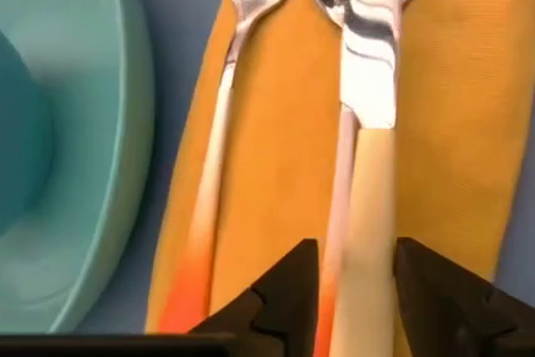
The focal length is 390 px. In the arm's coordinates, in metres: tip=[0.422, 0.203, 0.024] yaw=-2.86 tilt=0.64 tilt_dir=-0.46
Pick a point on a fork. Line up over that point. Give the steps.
Fork: pixel (220, 118)
Spot straight below the gripper: (355, 248)
Offset right in the picture ~ -0.055 m
Offset up in the picture ~ 0.043 m
Picture right, in the arm's axes = (cos(yaw), sin(yaw)) = (cos(-2.86), sin(-2.86)) = (-0.961, -0.278)
Picture up, in the arm's axes = (-sin(yaw), cos(yaw)) = (0.278, -0.961)
Move = offset right * picture right + offset up * picture up = -0.055 * (-0.961, -0.278) + 0.043 * (0.278, -0.961) = (0.065, -0.026) m
New position = tip + move = (0.422, 0.203) + (0.065, -0.026) = (0.487, 0.177) m
Length of the move = sqrt(0.065**2 + (-0.026)**2) = 0.070 m
Lined up already (within 0.02 m)? 0.070 >= 0.02, so no
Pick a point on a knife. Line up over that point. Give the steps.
Knife: pixel (372, 48)
Spot straight below the gripper: (355, 248)
Offset right in the picture ~ 0.002 m
Offset up in the picture ~ 0.059 m
Picture right, in the arm's axes = (cos(yaw), sin(yaw)) = (cos(-2.86), sin(-2.86)) = (-0.961, -0.278)
Picture up, in the arm's axes = (-sin(yaw), cos(yaw)) = (0.278, -0.961)
Move = offset right * picture right + offset up * picture up = 0.002 * (-0.961, -0.278) + 0.059 * (0.278, -0.961) = (0.014, -0.057) m
New position = tip + move = (0.422, 0.203) + (0.014, -0.057) = (0.436, 0.146) m
Length of the move = sqrt(0.014**2 + (-0.057)**2) = 0.059 m
Lined up already (within 0.02 m)? 0.059 >= 0.02, so no
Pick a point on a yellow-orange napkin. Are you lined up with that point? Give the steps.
Yellow-orange napkin: pixel (474, 123)
Spot straight below the gripper: (355, 248)
Offset right in the picture ~ 0.030 m
Offset up in the picture ~ 0.035 m
Picture right, in the arm's axes = (cos(yaw), sin(yaw)) = (cos(-2.86), sin(-2.86)) = (-0.961, -0.278)
Picture up, in the arm's axes = (-sin(yaw), cos(yaw)) = (0.278, -0.961)
Move = offset right * picture right + offset up * picture up = 0.030 * (-0.961, -0.278) + 0.035 * (0.278, -0.961) = (-0.019, -0.042) m
New position = tip + move = (0.422, 0.203) + (-0.019, -0.042) = (0.403, 0.161) m
Length of the move = sqrt((-0.019)**2 + (-0.042)**2) = 0.046 m
Lined up (within 0.02 m)? 0.046 >= 0.02, so no
